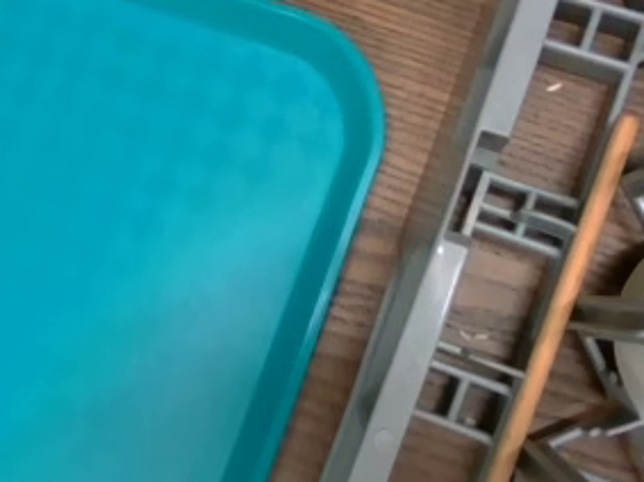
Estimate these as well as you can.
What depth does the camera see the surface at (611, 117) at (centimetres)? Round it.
~27 cm
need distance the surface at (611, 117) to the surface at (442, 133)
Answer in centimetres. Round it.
~6 cm
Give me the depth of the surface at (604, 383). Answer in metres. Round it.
~0.27 m
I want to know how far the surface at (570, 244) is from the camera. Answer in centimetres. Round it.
~26 cm
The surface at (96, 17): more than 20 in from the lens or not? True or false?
False
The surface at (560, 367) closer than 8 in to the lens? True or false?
False
